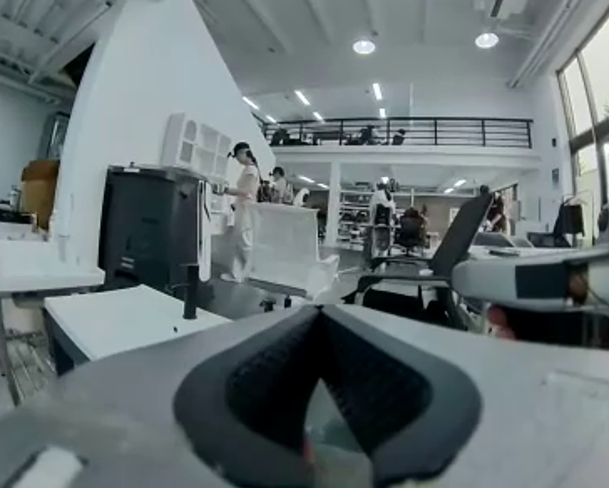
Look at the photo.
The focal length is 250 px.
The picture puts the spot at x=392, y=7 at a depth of 371 cm.
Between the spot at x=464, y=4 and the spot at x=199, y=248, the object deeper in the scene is the spot at x=464, y=4.
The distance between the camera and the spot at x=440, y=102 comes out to 512 cm.
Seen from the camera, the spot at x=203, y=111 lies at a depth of 297 cm.
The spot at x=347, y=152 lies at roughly 569 cm from the camera.
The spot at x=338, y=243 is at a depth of 630 cm.
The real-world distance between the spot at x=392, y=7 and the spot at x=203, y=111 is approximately 472 cm.
